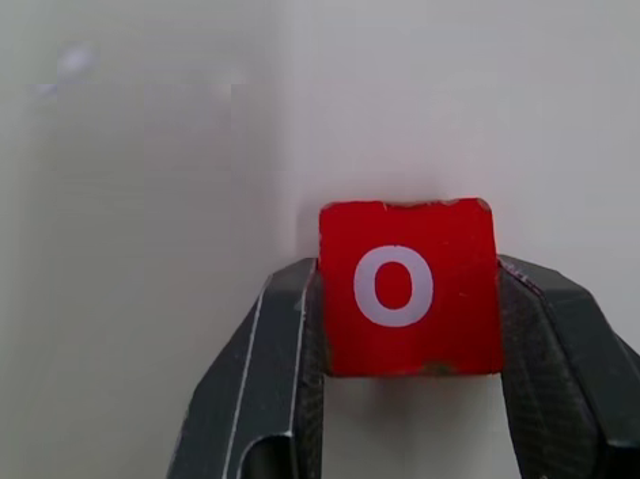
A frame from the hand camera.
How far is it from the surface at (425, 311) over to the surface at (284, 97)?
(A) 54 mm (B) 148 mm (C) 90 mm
(A) 54 mm
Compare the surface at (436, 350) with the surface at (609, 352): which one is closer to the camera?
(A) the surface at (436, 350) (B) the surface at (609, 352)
(B) the surface at (609, 352)
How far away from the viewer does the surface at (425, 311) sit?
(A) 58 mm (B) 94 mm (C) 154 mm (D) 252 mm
(B) 94 mm
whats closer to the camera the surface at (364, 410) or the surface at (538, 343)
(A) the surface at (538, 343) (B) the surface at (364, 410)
(A) the surface at (538, 343)
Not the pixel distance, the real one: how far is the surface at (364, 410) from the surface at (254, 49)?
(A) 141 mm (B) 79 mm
(B) 79 mm
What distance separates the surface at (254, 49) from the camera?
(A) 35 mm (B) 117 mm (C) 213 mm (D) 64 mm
(B) 117 mm
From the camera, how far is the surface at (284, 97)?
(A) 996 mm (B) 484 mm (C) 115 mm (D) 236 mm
(C) 115 mm
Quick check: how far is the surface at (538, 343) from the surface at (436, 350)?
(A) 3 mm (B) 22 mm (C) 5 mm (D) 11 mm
(B) 22 mm
